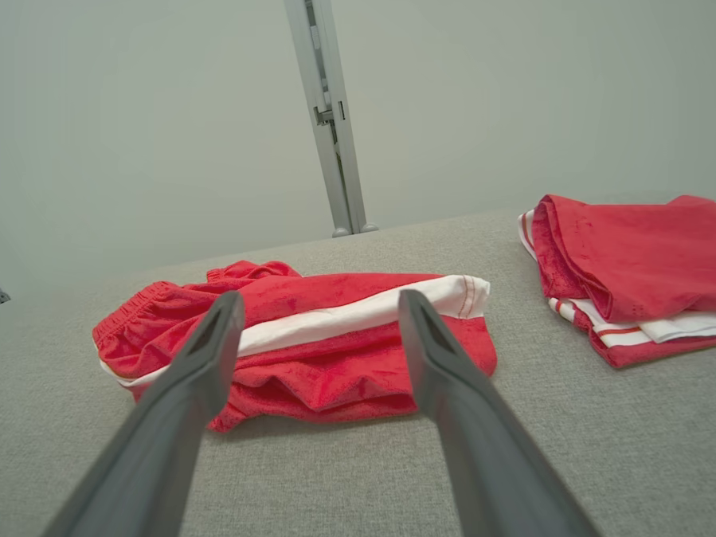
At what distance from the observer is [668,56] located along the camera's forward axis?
73.2cm

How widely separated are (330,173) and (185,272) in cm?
42.9

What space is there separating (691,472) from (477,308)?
138mm

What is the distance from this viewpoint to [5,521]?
227mm

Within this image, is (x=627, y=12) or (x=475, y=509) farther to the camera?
(x=627, y=12)

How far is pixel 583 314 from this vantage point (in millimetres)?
297

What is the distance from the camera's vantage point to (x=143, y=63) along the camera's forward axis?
73.5 cm

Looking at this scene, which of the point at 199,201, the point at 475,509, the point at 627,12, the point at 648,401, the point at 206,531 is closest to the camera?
the point at 475,509

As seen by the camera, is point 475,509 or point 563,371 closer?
point 475,509

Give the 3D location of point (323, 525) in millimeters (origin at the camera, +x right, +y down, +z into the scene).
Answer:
(-18, 139, 209)

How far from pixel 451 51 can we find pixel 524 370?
653mm

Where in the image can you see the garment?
[314, 345]

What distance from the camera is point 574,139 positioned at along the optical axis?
803 mm

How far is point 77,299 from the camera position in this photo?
0.497 metres

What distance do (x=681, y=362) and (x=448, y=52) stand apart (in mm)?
652

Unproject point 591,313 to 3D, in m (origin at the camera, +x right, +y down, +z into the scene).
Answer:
(0.163, 0.032, 0.297)

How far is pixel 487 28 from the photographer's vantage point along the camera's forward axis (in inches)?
28.24

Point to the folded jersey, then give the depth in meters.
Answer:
(665,264), 0.310 meters

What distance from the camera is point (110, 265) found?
943mm
